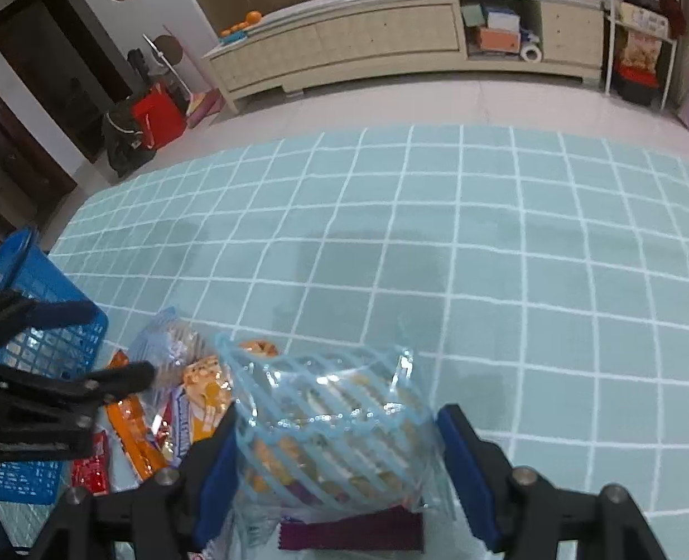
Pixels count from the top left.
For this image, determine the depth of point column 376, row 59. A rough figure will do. 45 inches from the camera.
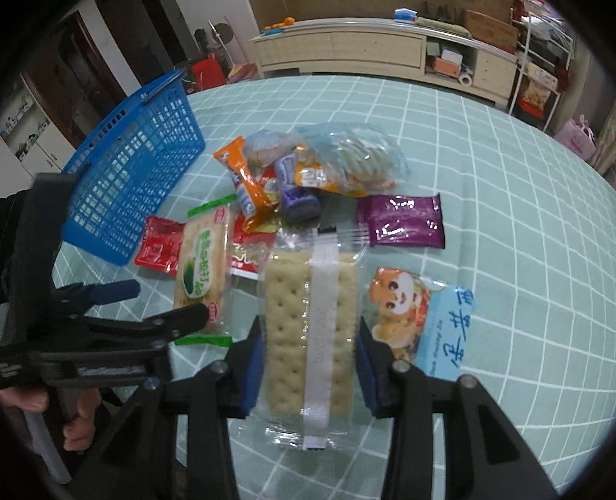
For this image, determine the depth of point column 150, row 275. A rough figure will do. 8 inches from the camera.
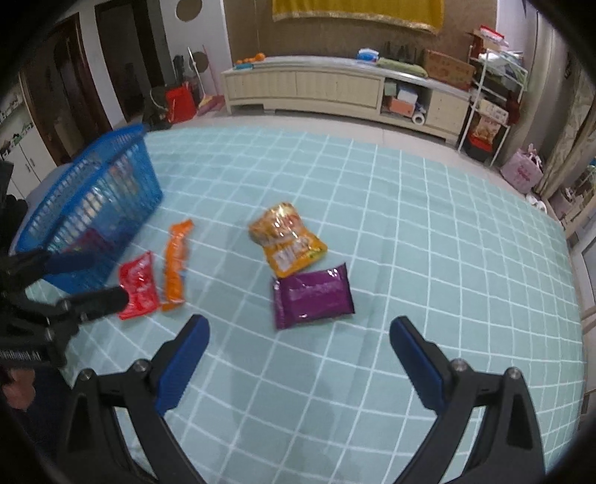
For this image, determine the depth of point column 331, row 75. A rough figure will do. 41 inches from the camera.
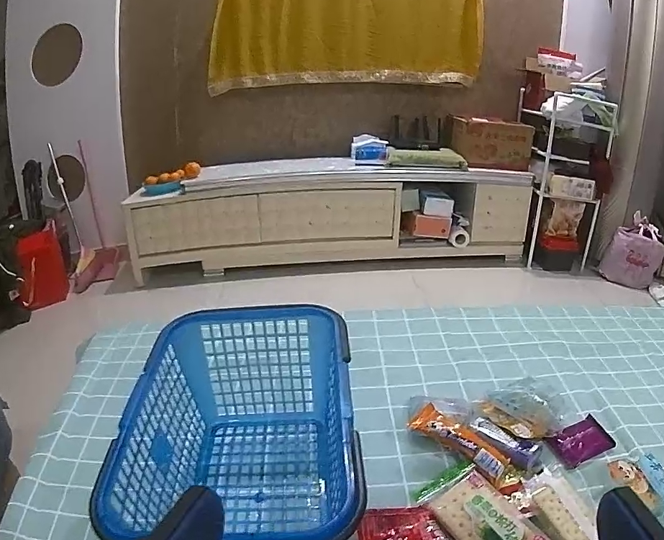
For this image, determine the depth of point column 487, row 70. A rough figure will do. 69 inches from the camera.
